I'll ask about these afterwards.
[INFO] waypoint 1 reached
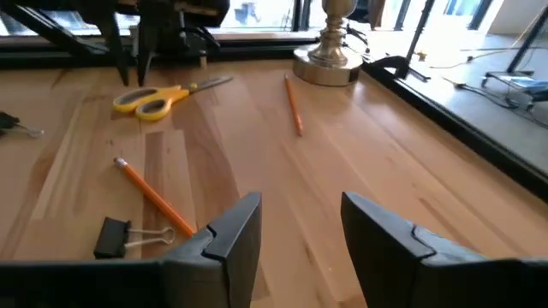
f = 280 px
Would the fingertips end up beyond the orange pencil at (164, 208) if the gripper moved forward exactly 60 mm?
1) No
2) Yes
1
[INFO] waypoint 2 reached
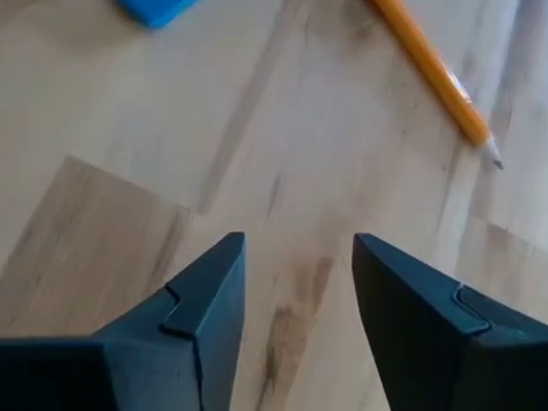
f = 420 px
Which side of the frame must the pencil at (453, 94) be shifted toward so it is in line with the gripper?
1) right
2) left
2
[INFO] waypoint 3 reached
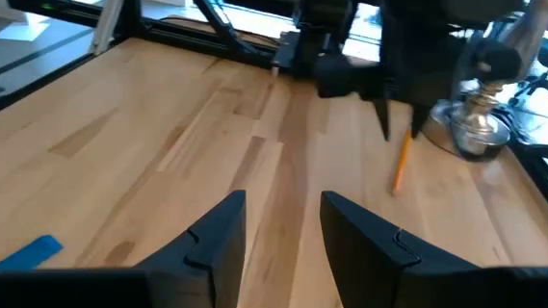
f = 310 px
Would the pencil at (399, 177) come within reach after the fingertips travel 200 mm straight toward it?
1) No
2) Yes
1
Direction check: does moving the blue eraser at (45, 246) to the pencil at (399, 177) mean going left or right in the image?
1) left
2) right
2
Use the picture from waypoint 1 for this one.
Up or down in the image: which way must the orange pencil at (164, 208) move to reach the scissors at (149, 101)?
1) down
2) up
2
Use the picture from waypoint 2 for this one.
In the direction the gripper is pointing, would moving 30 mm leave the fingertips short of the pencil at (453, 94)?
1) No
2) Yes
2
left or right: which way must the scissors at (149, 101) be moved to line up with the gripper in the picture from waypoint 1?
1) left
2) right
2
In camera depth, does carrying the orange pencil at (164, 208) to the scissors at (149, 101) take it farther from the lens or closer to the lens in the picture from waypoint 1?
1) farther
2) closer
1
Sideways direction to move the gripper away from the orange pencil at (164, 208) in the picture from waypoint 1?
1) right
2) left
1
